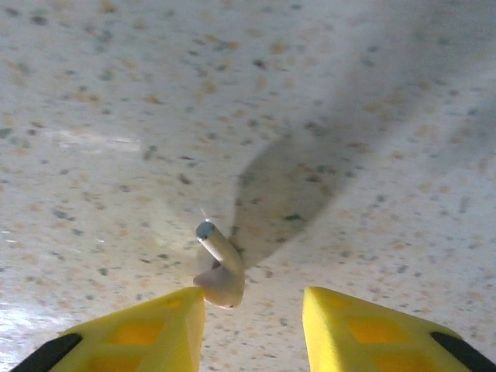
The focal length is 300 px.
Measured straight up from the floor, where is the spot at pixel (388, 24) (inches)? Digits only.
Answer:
0.0
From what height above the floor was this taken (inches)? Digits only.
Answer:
2.9
